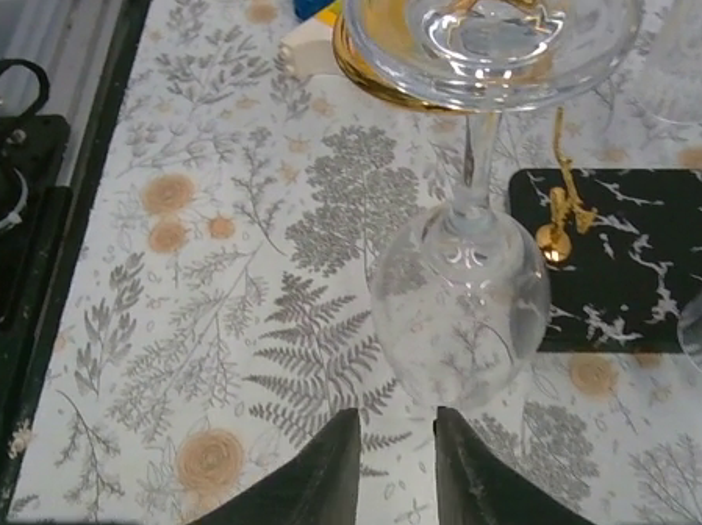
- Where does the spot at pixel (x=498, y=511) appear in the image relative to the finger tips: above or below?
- below
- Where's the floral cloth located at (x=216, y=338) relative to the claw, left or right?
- left
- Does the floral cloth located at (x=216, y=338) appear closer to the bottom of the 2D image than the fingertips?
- no
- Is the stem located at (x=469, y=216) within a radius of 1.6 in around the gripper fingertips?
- no
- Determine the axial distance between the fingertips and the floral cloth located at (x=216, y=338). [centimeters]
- about 17.9 cm
